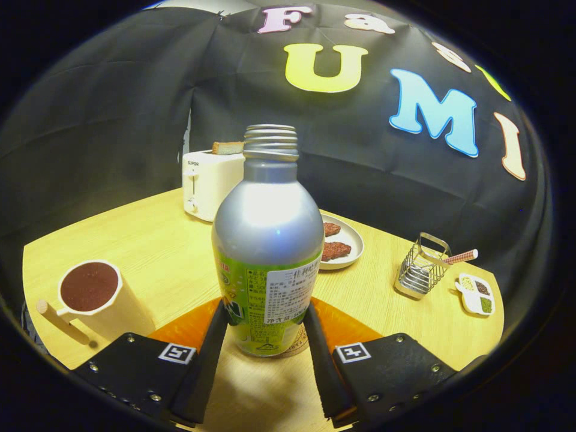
camera-to-wooden table seen at column 147, row 240 distance - 34 cm.
the silver bottle seen at column 267, row 240 vs the spot at column 336, row 85 farther - The spot at column 336, row 85.
measured distance the wooden table seen at column 147, row 240 to the spot at column 411, row 193 - 72 cm.
the orange mat seen at column 177, row 329 distance to camera - 8 cm.
further back: the white toaster seen at column 208, row 179 or the spot at column 147, row 331 - The white toaster seen at column 208, row 179.
excess range of the spot at column 411, row 193 relative to the spot at column 402, row 335 - 45 cm.
